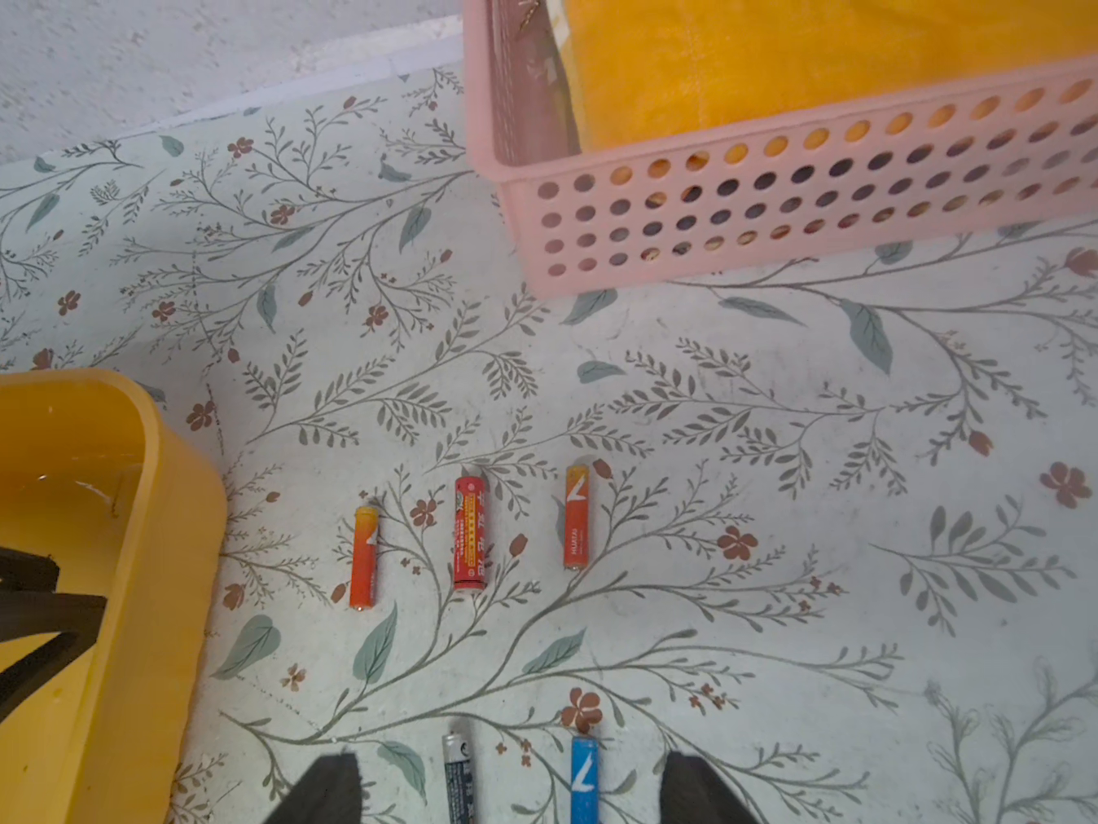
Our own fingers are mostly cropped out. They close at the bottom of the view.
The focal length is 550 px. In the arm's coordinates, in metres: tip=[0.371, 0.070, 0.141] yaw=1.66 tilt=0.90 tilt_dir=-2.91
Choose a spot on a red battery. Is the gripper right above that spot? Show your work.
Red battery: at (472, 531)
Spot straight below the gripper: (569, 765)
Error right in the image ≈ -0.039 m
Error up in the image ≈ 0.086 m
Image right, in the arm's axes = (cos(yaw), sin(yaw)) = (cos(1.66), sin(1.66)) = (-0.089, 0.996)
Image up, in the arm's axes = (-sin(yaw), cos(yaw)) = (-0.996, -0.089)
Move = error right × image right + error up × image up = -0.039 × (-0.089, 0.996) + 0.086 × (-0.996, -0.089) = (-0.082, -0.046) m
Goal = tip + move = (0.371, 0.070) + (-0.082, -0.046) = (0.289, 0.024) m
Distance to move = √((-0.082)² + (-0.046)²) = 0.094 m
Lined up (within 0.02 m)? 0.094 ≥ 0.02, so no
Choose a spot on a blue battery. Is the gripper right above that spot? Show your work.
Blue battery: at (581, 808)
Spot straight below the gripper: (569, 765)
Error right in the image ≈ 0.004 m
Error up in the image ≈ -0.013 m
Image right, in the arm's axes = (cos(yaw), sin(yaw)) = (cos(1.66), sin(1.66)) = (-0.089, 0.996)
Image up, in the arm's axes = (-sin(yaw), cos(yaw)) = (-0.996, -0.089)
Move = error right × image right + error up × image up = 0.004 × (-0.089, 0.996) + (-0.013) × (-0.996, -0.089) = (0.013, 0.005) m
Goal = tip + move = (0.371, 0.070) + (0.013, 0.005) = (0.384, 0.075) m
Distance to move = √(0.013² + 0.005²) = 0.014 m
Lined up (within 0.02 m)? 0.014 < 0.02, so yes
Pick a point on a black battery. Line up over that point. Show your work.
Black battery: at (459, 800)
Spot straight below the gripper: (569, 765)
Error right in the image ≈ -0.042 m
Error up in the image ≈ -0.011 m
Image right, in the arm's axes = (cos(yaw), sin(yaw)) = (cos(1.66), sin(1.66)) = (-0.089, 0.996)
Image up, in the arm's axes = (-sin(yaw), cos(yaw)) = (-0.996, -0.089)
Move = error right × image right + error up × image up = -0.042 × (-0.089, 0.996) + (-0.011) × (-0.996, -0.089) = (0.015, -0.041) m
Goal = tip + move = (0.371, 0.070) + (0.015, -0.041) = (0.386, 0.029) m
Distance to move = √(0.015² + (-0.041)²) = 0.044 m
Lined up before the move (within 0.02 m)? 0.044 ≥ 0.02, so no
